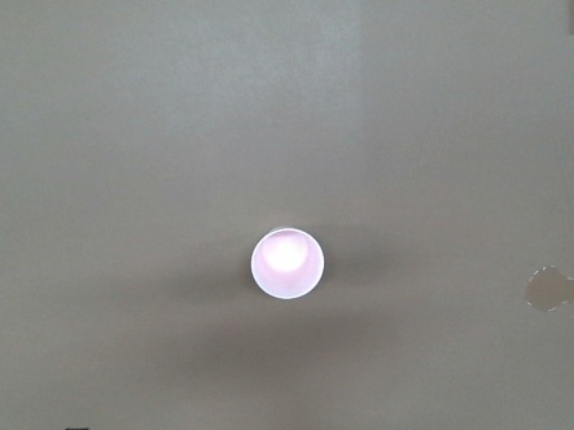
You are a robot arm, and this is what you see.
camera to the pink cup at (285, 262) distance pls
The camera is separated from the pink cup at (285, 262) by 60.8 cm.

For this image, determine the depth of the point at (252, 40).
Along the camera's viewing axis, the point at (252, 40) is 57.3 cm out.

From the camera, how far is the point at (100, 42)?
The range from the camera to the point at (100, 42) is 56.5 cm.

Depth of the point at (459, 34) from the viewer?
The camera's distance to the point at (459, 34) comes out to 58.3 cm.

